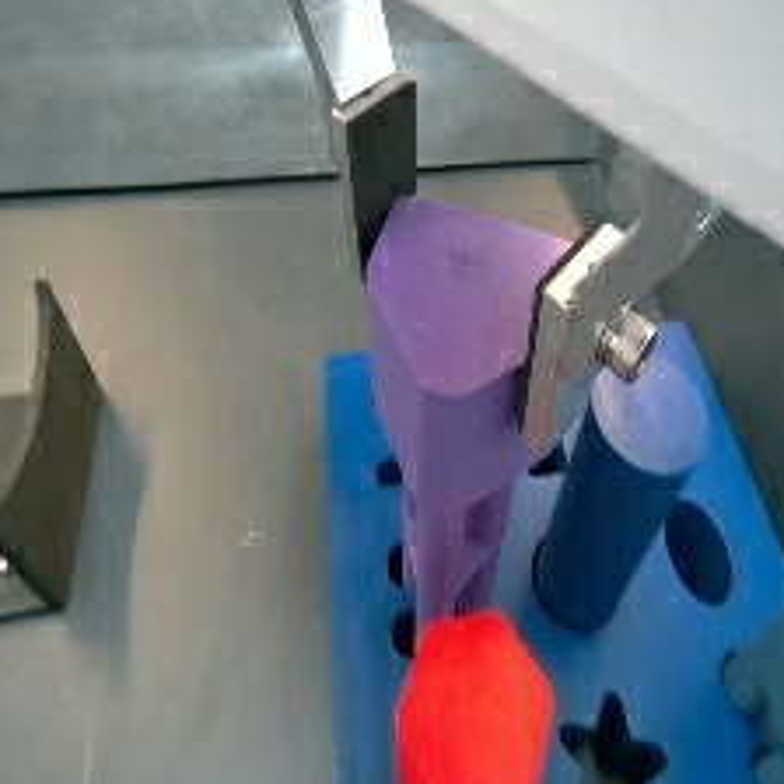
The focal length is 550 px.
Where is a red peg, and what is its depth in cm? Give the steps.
Pixel: (467, 726)
Endpoints: (397, 743), (547, 743)
Apparent size = 547 - 397 = 150 px
Real size ≈ 3.8 cm
Distance from the camera = focal length * real size / apparent size = 550 * 3.8 / 150 = 13.9 cm
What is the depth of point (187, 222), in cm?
44.9
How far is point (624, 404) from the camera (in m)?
0.186
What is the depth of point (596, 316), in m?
0.106
